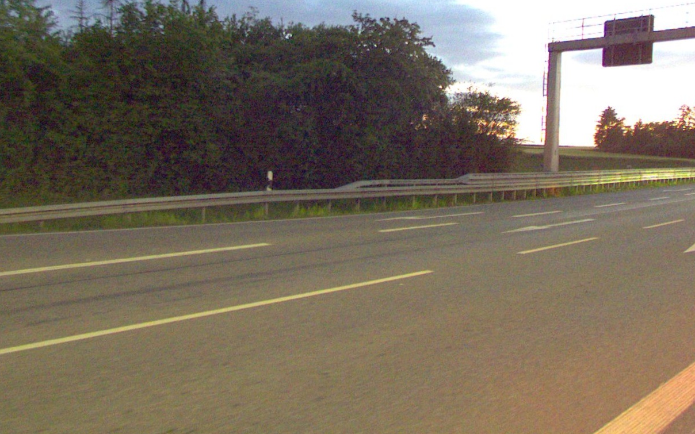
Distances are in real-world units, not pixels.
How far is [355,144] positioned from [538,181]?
9386mm

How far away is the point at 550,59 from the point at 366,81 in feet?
40.2

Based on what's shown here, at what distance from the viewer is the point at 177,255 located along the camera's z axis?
29.4 ft

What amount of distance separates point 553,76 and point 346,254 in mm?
24465

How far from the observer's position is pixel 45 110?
16.7 m

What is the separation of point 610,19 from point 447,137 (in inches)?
382

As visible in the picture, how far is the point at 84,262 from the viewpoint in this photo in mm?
8305

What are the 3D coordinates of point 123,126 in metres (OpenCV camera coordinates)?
(-6.96, -2.68, 17.16)

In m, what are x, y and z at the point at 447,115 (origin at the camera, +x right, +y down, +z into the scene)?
(4.96, -4.88, 28.50)

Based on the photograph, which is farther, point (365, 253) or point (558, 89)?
point (558, 89)

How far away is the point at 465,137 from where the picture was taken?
28960mm

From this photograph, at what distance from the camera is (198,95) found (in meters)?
19.3

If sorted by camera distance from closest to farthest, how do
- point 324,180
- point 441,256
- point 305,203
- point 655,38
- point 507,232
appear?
point 441,256, point 507,232, point 305,203, point 324,180, point 655,38

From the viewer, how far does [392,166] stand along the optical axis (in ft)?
82.6

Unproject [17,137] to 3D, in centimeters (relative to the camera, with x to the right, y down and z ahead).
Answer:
(-932, -215, 1542)

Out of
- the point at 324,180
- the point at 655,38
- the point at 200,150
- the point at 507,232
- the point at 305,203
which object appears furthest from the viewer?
the point at 655,38

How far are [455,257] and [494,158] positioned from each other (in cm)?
2278

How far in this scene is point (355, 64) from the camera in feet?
77.8

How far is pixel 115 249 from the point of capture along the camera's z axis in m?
9.54

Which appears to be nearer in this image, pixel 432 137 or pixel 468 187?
pixel 468 187

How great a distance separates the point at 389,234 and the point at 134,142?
31.8 feet

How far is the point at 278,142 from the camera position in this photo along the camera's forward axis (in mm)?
20833

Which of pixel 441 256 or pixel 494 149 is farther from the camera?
pixel 494 149
